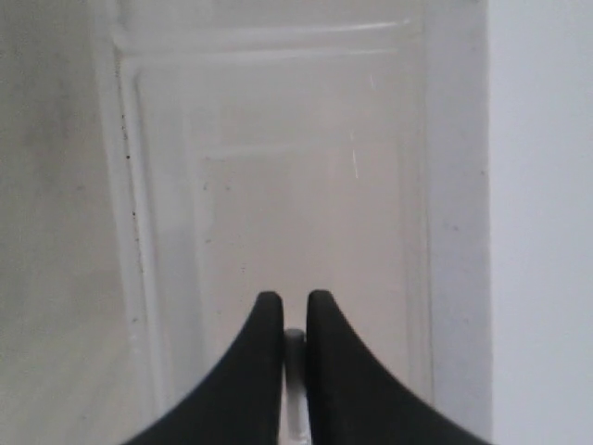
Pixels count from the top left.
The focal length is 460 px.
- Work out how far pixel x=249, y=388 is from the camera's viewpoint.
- Pixel x=249, y=388 sits about 7.4 cm away.
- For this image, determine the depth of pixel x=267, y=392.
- That's 7.4 cm.
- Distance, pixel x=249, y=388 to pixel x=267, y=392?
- That's roughly 0.3 cm.
